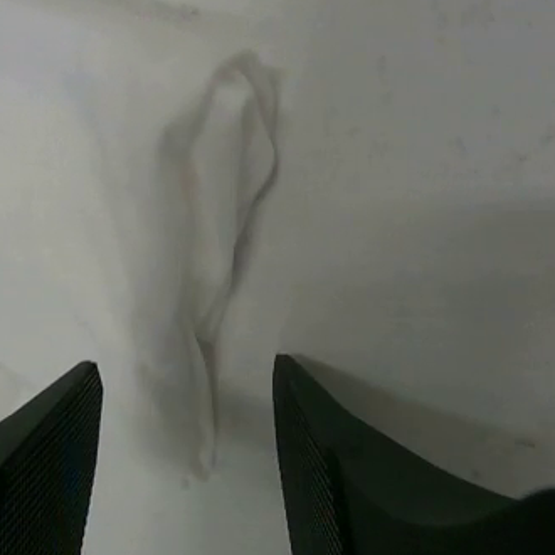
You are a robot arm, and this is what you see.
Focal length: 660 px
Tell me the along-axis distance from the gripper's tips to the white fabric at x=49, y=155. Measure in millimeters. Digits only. 70
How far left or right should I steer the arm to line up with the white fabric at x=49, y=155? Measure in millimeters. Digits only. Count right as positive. -40
